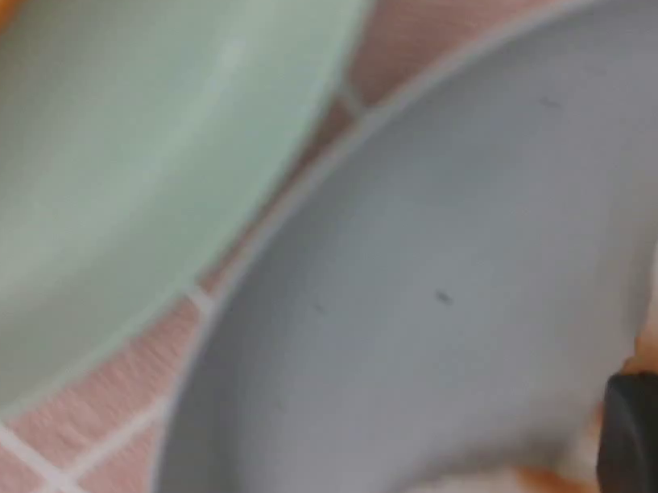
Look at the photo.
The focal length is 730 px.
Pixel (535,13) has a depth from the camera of 0.12 m.
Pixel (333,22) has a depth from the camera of 0.10 m.
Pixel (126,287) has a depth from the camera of 0.11 m.
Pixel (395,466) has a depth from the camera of 0.15 m.
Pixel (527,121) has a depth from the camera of 0.13 m.
